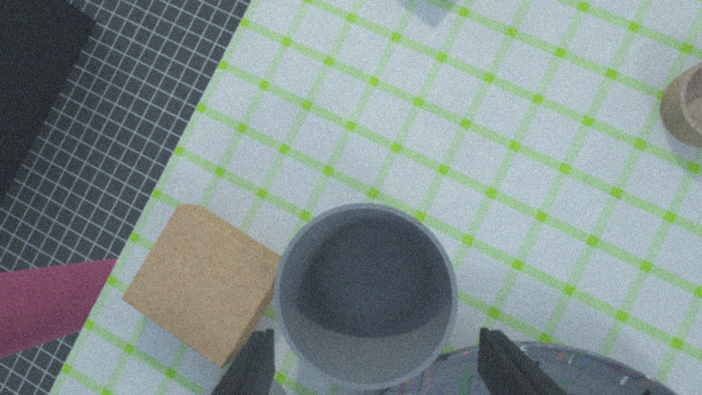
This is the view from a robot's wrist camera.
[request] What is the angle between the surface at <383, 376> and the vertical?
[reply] ~2°.
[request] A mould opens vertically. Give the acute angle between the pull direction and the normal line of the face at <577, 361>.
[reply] ~37°.
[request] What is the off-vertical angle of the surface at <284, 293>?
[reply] ~3°.
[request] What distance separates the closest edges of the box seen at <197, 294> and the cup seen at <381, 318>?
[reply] ~0.9 centimeters.
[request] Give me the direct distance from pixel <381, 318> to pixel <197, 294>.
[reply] ~10.9 centimeters.
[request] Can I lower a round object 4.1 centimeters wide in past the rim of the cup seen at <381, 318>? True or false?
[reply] True.
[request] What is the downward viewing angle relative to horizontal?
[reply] ~83°.
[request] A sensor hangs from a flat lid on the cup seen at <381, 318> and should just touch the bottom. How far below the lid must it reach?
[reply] ~6.1 centimeters.
